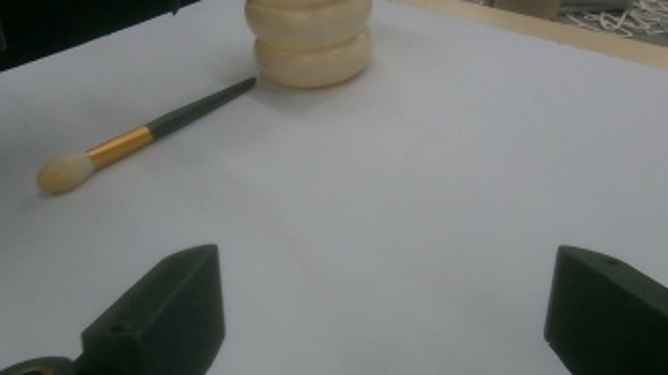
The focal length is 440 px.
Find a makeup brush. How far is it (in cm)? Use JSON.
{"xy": [70, 170], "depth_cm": 29.3}
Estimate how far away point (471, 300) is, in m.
0.21
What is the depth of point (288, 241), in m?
0.25
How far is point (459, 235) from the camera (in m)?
0.24
